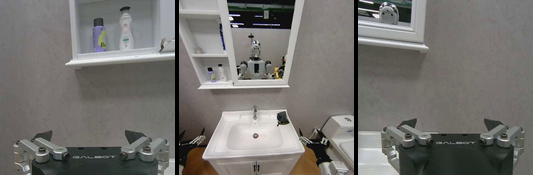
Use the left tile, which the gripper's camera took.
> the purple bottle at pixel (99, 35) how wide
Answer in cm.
Roughly 4.2 cm
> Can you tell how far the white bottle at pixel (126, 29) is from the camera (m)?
Roughly 0.502 m
